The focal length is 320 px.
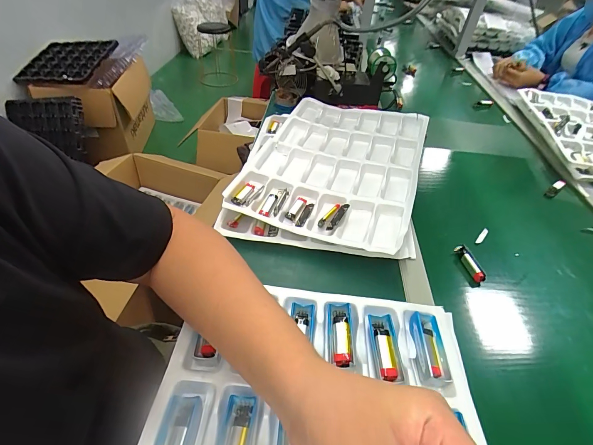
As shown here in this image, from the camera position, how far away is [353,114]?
2.661 ft

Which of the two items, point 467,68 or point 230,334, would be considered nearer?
point 230,334

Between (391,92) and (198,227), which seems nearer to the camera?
(198,227)

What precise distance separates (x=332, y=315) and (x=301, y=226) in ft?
0.534

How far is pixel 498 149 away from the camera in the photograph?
2.890ft

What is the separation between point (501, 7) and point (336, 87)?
149.5 cm

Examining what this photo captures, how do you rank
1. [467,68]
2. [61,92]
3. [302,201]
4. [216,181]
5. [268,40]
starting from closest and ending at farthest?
[302,201]
[216,181]
[467,68]
[61,92]
[268,40]

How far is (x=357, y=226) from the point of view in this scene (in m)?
0.570

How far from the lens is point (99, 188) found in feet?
0.871

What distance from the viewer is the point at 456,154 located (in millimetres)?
913

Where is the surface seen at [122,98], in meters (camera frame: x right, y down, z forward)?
(-1.110, -0.791, 2.030)

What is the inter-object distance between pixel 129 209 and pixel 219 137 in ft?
4.330

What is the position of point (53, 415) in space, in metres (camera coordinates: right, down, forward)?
(-0.179, 0.143, 0.234)

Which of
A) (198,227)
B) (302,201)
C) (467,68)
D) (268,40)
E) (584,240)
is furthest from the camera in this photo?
(268,40)

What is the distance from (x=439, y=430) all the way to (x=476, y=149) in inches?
34.67

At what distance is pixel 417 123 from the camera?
77.6 cm

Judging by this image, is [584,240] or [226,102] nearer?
[584,240]

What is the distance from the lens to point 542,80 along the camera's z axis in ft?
3.861

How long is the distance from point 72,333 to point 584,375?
1212mm

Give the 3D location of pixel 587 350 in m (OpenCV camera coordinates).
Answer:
(0.771, 0.338, 0.840)

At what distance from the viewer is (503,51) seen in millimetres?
1619

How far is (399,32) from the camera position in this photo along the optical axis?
2227 millimetres

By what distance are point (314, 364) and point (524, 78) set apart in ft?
4.783
